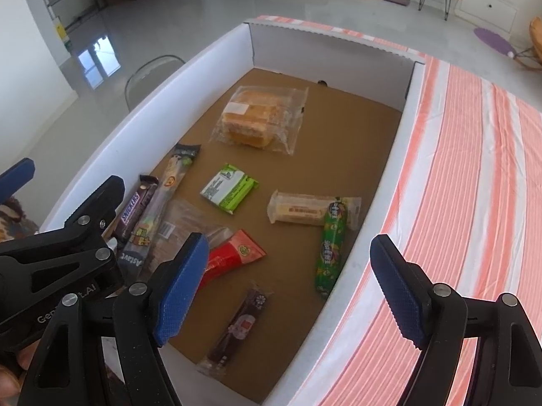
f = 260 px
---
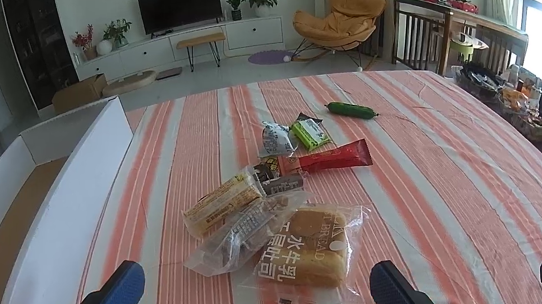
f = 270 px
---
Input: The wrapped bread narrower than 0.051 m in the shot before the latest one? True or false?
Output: False.
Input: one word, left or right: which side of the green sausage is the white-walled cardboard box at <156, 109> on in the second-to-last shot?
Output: Left.
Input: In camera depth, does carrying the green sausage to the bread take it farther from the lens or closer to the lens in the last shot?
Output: Closer.
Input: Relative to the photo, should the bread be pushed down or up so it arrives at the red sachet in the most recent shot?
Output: Up.
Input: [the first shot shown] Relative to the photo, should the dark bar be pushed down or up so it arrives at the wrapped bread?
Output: Up.
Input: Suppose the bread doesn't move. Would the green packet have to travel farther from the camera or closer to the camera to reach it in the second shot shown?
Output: Closer.
